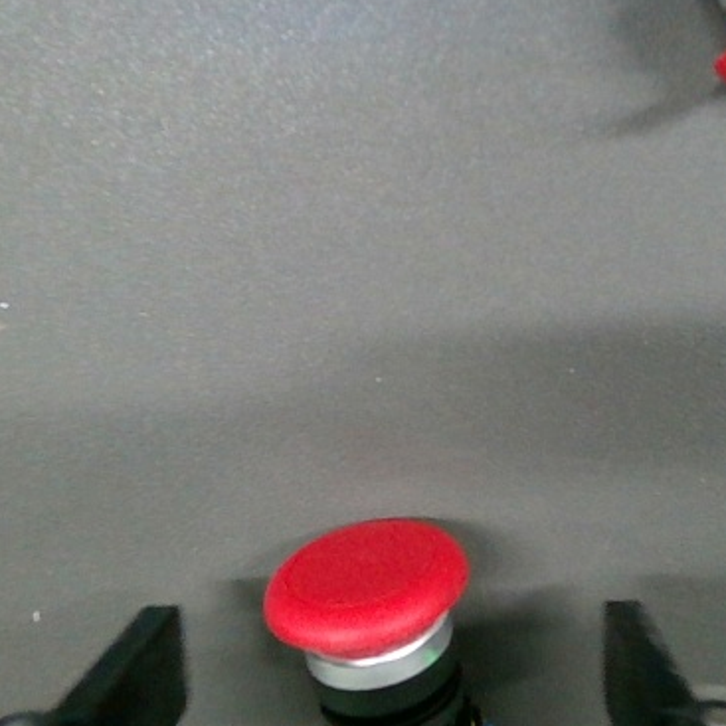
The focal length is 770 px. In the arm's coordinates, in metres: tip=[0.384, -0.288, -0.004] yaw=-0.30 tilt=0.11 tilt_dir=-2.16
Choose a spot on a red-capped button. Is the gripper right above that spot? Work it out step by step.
Red-capped button: pixel (370, 645)
Spot straight below the gripper: (397, 658)
Gap right in the picture ≈ -0.001 m
Gap up in the picture ≈ 0.021 m
Picture right, in the arm's axes = (cos(yaw), sin(yaw)) = (cos(-0.30), sin(-0.30)) = (0.955, -0.296)
Picture up, in the arm's axes = (-sin(yaw), cos(yaw)) = (0.296, 0.955)
Move = gap right × picture right + gap up × picture up = -0.001 × (0.955, -0.296) + 0.021 × (0.296, 0.955) = (0.005, 0.020) m
Target = tip + move = (0.384, -0.288) + (0.005, 0.020) = (0.389, -0.268) m
Distance to move = √(0.005² + 0.020²) = 0.021 m
Lined up (within 0.02 m)? 0.021 ≥ 0.02, so no
